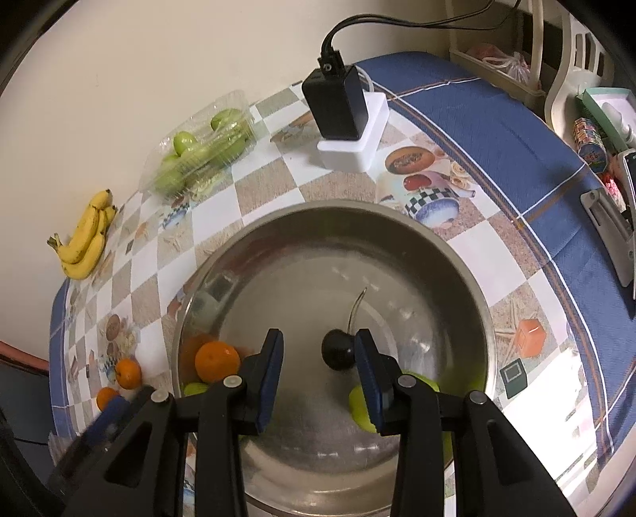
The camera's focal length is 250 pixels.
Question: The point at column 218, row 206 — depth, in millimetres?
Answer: Roughly 263 mm.

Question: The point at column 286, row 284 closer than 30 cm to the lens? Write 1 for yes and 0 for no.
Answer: 1

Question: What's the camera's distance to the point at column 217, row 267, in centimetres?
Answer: Roughly 19.2 cm.

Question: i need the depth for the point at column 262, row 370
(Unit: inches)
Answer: Roughly 3.3 in.

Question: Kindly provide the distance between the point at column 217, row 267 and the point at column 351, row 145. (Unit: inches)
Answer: Roughly 6.3 in.

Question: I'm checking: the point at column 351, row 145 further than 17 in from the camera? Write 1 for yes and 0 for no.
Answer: 0

